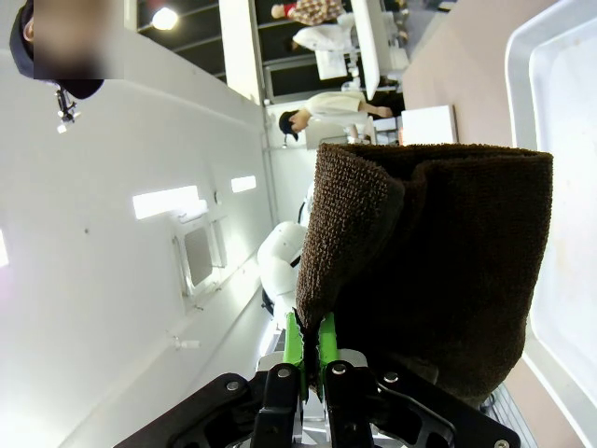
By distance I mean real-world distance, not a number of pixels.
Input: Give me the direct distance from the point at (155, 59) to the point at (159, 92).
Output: 0.4 m.
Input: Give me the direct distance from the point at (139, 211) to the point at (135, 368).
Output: 1.2 m.
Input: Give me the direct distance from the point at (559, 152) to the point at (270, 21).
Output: 6.0 m.
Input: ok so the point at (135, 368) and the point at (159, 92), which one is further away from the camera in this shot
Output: The point at (159, 92).
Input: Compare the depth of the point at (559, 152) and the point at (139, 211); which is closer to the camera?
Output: The point at (559, 152).
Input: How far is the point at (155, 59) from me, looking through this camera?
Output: 2.7 m.
